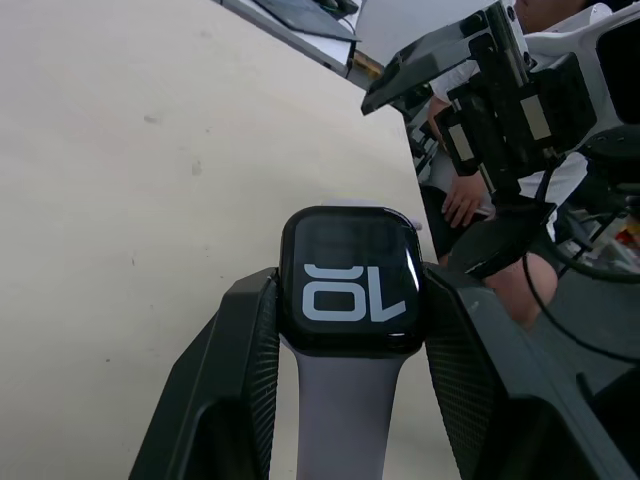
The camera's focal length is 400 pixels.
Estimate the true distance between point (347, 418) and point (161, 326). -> 11.0 cm.
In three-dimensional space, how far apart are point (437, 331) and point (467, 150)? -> 14.0 cm.
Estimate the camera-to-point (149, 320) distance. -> 17.1 cm.
